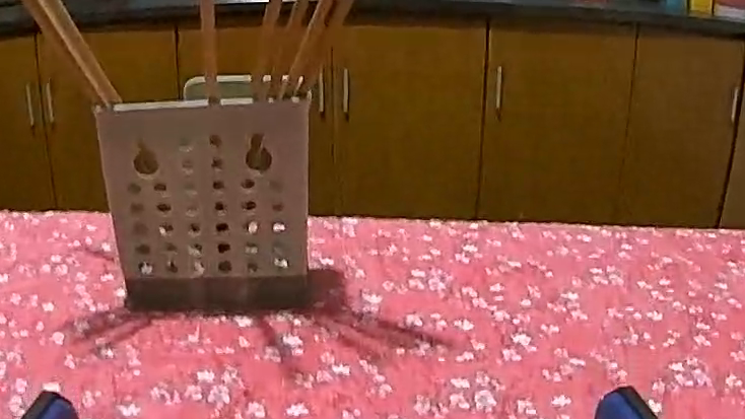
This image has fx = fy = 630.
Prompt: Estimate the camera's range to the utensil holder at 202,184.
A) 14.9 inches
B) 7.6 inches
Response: A) 14.9 inches

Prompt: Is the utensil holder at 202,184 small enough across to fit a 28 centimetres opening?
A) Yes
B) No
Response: A) Yes

